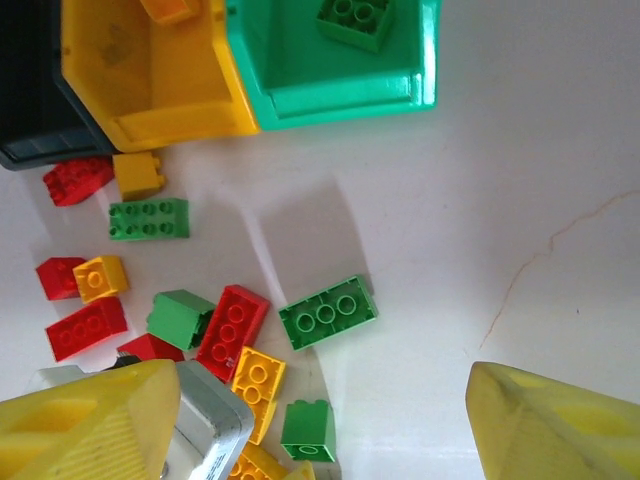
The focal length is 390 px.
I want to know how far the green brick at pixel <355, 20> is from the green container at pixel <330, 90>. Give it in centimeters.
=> Taking depth into account, the green brick at pixel <355, 20> and the green container at pixel <330, 90> are 6.4 cm apart.
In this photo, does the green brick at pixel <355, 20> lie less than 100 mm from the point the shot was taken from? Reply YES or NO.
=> NO.
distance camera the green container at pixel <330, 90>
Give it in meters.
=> The distance between the lens and the green container at pixel <330, 90> is 0.251 m.
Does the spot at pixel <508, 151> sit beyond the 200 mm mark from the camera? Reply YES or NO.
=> YES.
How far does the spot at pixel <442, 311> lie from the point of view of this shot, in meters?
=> From the viewpoint of this photo, the spot at pixel <442, 311> is 0.271 m away.
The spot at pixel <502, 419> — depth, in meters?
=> In camera coordinates, the spot at pixel <502, 419> has a depth of 0.078 m.
